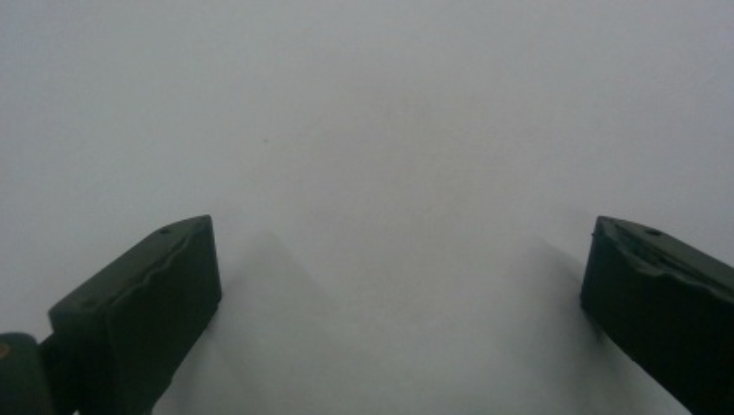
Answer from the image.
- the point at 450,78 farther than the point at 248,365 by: 4cm.
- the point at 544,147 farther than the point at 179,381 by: 4cm.
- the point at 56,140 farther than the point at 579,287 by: 2cm.
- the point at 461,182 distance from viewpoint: 11cm.
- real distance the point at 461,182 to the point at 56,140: 13cm.
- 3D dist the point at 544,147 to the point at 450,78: 4cm.
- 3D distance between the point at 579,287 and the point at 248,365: 9cm.
